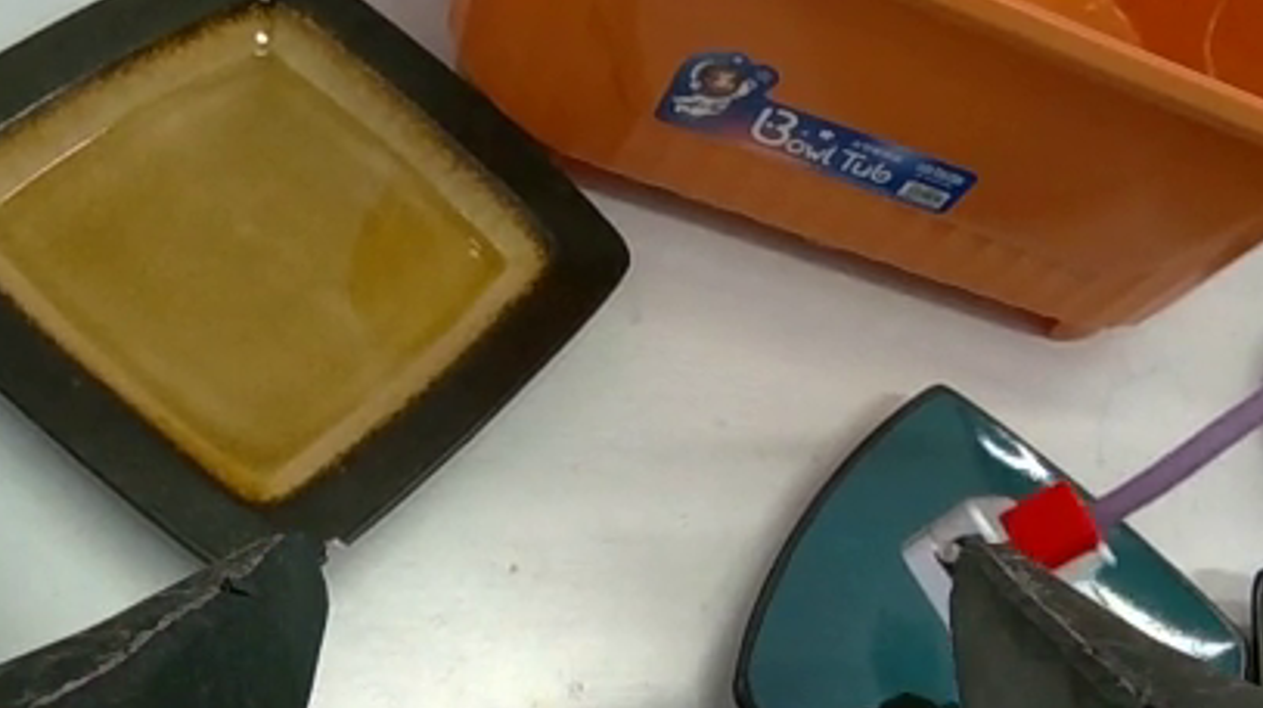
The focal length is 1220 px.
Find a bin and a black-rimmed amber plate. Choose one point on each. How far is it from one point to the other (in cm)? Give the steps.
Bin: pixel (1075, 172), depth ≈ 43.7 cm
Black-rimmed amber plate: pixel (218, 225), depth ≈ 41.7 cm
Difference in the image plane ≈ 30.1 cm
Depth difference = 43.7 − 41.7 = 2.0 cm
Total distance = √(difference in the image plane² + depth difference²) = √(30.1² + 2.0²) = 30.2 cm
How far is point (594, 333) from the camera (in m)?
0.464
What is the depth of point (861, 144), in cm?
43.7
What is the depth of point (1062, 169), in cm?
43.6
